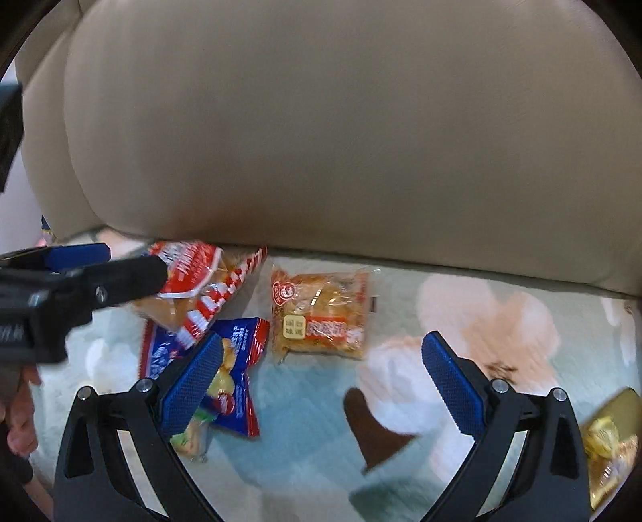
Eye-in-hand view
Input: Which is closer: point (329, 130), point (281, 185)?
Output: point (329, 130)
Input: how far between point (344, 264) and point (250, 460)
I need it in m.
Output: 0.157
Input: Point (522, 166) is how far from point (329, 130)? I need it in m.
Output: 0.120
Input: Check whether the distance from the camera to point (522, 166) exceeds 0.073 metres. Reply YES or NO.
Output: YES
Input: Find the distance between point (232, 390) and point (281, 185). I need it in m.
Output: 0.138
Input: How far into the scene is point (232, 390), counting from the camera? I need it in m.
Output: 0.138
